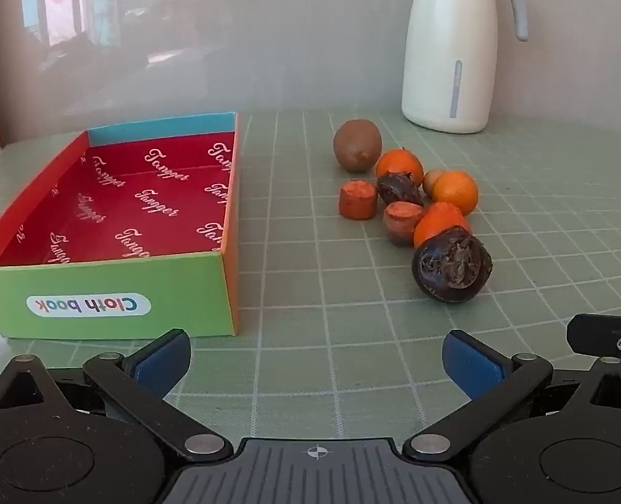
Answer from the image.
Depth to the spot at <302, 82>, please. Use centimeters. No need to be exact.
Depth: 54 cm.
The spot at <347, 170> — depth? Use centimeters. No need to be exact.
It's roughly 36 cm from the lens.
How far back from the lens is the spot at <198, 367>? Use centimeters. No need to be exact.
19 cm from the camera.
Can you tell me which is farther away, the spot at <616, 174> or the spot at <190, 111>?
The spot at <190, 111>, it's more distant.
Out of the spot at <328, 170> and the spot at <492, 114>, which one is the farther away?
The spot at <492, 114>, it's more distant.
